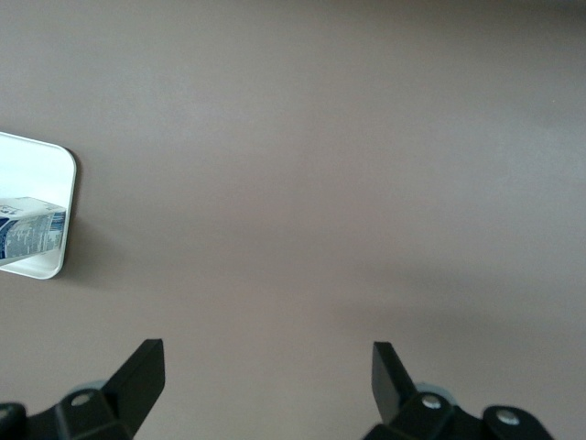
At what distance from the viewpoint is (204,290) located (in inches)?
22.60

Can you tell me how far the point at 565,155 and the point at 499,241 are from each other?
15.6cm

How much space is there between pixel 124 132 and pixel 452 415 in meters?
0.575

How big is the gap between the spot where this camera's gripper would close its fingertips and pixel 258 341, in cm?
44.2

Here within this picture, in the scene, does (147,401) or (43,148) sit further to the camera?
(43,148)

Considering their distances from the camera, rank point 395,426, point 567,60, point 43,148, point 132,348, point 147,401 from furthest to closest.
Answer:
point 132,348 > point 43,148 > point 567,60 > point 147,401 > point 395,426

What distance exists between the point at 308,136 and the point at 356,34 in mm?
161

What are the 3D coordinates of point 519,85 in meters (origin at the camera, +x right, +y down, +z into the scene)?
(0.326, -0.197, 0.509)

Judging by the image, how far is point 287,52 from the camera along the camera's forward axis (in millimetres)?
518

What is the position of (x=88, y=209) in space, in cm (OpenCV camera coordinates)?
(-33.3, -1.9, 56.6)

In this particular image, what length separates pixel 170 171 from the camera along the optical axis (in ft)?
1.806

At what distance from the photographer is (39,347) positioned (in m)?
0.602

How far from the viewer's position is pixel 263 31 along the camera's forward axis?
0.515 metres

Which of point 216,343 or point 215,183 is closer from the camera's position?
point 215,183

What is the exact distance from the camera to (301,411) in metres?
0.595

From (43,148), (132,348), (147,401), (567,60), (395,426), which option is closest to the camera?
(395,426)

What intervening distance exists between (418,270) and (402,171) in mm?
156

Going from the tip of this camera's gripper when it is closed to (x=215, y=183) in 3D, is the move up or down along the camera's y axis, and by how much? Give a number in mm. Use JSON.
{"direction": "up", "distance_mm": 118}

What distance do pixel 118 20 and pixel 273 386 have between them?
622 millimetres

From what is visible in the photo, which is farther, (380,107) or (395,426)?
(380,107)

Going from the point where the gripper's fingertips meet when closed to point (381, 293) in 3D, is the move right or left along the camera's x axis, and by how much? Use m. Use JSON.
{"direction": "right", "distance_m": 0.147}

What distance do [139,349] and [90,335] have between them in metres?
0.561

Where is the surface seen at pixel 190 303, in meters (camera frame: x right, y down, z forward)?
(-0.171, 0.135, 0.578)

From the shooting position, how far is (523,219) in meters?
0.535

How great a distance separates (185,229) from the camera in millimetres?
562

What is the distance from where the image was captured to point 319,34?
51.3cm

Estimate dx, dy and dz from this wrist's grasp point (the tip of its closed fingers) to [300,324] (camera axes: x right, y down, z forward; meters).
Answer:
(0.020, 0.106, 0.410)
